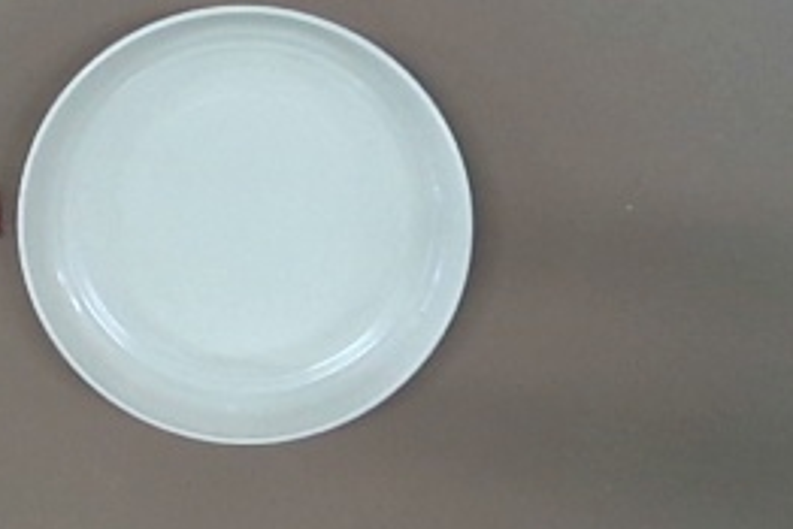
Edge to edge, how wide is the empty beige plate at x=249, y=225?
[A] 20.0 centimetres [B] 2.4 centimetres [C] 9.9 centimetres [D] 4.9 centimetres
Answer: [A] 20.0 centimetres
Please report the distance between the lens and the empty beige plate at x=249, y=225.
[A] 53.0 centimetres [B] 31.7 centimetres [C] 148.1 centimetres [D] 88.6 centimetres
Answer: [A] 53.0 centimetres
